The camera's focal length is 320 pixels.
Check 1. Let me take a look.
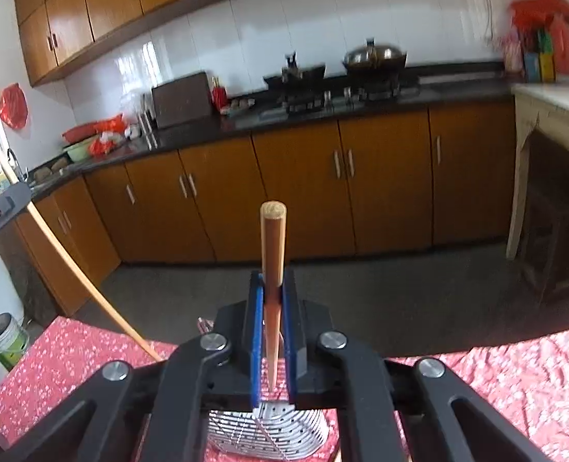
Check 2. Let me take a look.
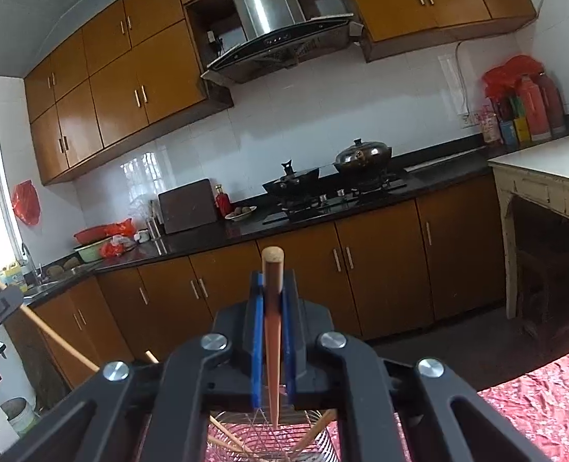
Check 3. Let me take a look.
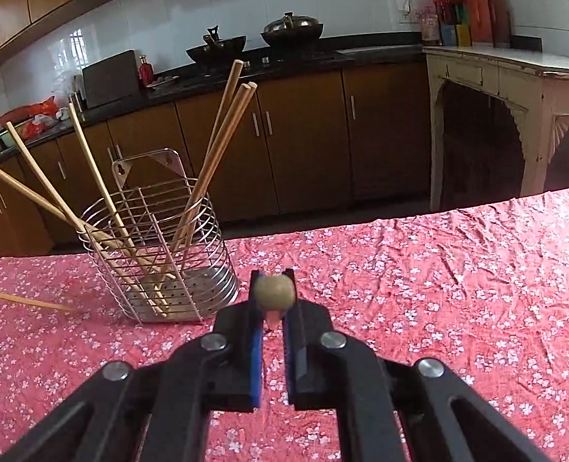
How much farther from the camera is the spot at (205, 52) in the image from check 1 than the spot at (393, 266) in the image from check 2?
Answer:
25 centimeters
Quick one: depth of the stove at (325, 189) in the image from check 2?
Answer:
163 centimeters
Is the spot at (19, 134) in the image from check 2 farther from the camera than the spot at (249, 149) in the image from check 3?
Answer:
Yep
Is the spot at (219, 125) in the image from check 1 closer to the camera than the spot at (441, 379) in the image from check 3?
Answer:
Nope
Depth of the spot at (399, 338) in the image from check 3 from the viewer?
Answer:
26 centimeters
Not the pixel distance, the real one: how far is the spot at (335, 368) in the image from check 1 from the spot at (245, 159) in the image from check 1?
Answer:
132 centimeters
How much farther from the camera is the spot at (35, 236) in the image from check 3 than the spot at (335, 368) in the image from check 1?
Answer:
141 centimeters
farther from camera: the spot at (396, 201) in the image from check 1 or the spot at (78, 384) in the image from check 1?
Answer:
The spot at (396, 201) in the image from check 1
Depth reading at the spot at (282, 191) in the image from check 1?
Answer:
138 centimeters
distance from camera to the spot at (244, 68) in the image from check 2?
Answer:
153 centimeters
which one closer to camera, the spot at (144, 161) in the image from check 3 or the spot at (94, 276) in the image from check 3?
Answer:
The spot at (94, 276) in the image from check 3
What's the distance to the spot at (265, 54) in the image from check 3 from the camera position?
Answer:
147 centimeters
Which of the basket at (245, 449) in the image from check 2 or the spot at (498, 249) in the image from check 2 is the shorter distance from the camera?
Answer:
The basket at (245, 449) in the image from check 2
